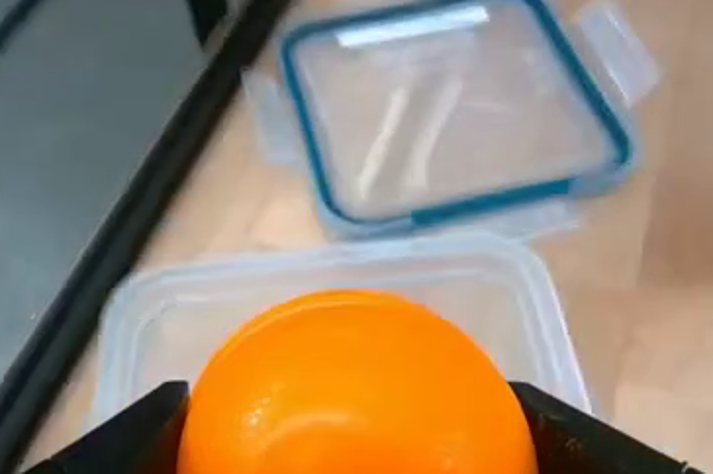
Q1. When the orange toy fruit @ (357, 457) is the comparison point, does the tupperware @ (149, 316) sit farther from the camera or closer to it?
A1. farther

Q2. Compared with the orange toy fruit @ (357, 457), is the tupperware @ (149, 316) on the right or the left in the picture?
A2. left

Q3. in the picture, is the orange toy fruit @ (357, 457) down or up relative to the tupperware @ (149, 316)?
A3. down

